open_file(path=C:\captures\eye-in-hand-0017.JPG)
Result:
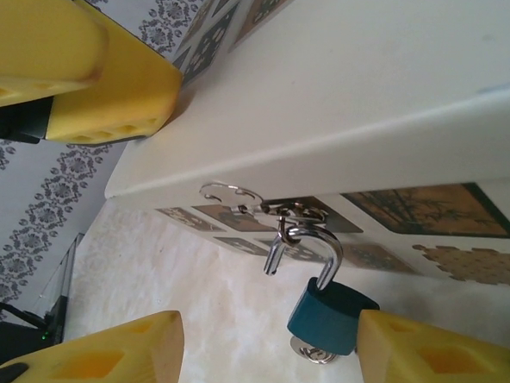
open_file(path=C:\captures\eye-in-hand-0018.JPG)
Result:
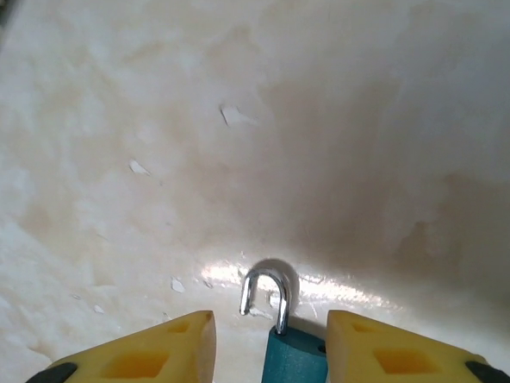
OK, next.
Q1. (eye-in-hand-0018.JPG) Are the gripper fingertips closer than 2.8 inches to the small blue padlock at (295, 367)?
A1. Yes

